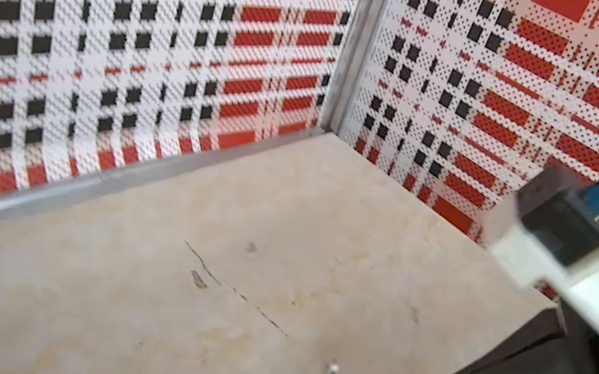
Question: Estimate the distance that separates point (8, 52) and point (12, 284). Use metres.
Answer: approximately 0.201 m

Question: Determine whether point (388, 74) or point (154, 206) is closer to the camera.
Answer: point (154, 206)

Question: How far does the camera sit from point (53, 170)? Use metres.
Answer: approximately 0.604 m

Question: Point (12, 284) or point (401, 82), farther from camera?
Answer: point (401, 82)

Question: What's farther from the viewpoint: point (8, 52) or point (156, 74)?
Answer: point (156, 74)

